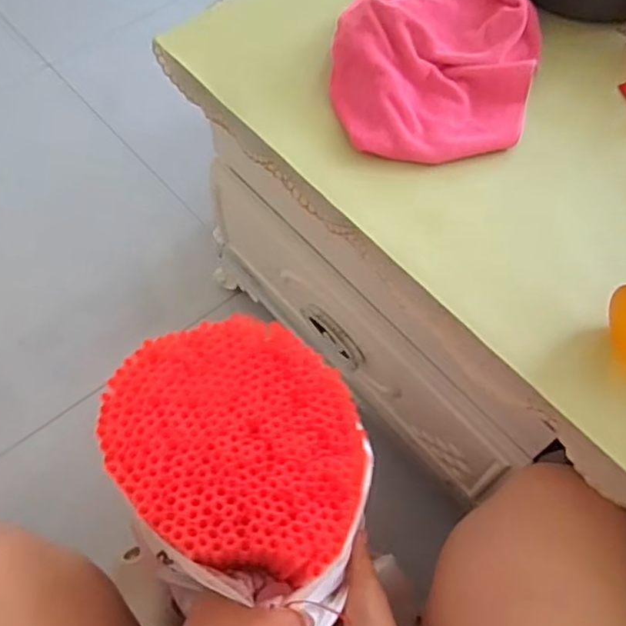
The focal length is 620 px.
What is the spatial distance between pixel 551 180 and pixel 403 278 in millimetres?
173

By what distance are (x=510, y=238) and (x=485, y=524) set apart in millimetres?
253

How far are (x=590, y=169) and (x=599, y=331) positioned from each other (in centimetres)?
18.0

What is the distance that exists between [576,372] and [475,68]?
342 mm

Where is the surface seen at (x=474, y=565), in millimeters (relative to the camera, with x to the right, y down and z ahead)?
(132, 208, 503)

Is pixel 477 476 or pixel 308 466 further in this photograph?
pixel 477 476

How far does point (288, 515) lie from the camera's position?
39.3 cm

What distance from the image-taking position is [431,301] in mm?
552

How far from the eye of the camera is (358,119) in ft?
2.06

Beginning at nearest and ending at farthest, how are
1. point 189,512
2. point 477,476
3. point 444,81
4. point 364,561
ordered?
1. point 189,512
2. point 364,561
3. point 444,81
4. point 477,476

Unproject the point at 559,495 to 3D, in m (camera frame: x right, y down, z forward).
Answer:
(0.198, 0.149, 0.503)

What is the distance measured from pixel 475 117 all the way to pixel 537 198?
0.11 m

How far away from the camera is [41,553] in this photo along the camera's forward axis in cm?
46.1

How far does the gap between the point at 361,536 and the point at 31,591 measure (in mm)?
273

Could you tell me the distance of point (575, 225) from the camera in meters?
0.58

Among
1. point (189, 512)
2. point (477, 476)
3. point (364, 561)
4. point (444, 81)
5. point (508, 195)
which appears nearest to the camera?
point (189, 512)

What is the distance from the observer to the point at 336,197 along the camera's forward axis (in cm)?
59.2

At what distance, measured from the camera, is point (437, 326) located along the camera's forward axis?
0.57m

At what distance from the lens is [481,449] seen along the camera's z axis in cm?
68.9

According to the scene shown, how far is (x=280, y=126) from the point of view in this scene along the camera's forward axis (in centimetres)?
64.7

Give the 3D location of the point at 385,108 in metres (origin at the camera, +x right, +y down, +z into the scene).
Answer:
(0.071, -0.202, 0.627)

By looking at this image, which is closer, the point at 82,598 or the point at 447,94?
the point at 82,598

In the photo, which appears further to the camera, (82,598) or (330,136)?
(330,136)
